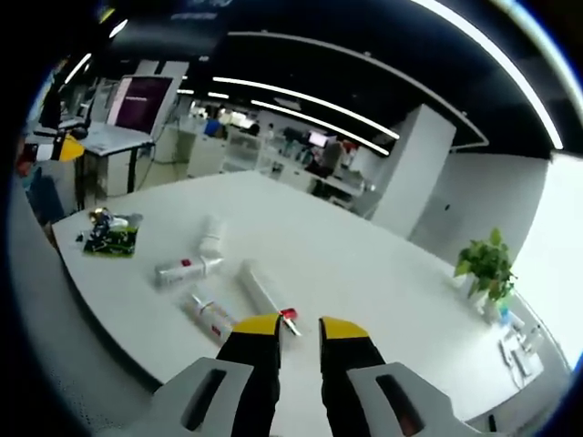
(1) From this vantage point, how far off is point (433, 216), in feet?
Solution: 10.8
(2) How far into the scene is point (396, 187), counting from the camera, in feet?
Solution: 8.7
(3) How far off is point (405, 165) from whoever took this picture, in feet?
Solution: 8.3
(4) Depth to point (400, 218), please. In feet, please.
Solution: 9.2
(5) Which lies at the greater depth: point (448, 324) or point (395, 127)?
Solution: point (395, 127)
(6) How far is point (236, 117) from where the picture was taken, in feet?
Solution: 14.0
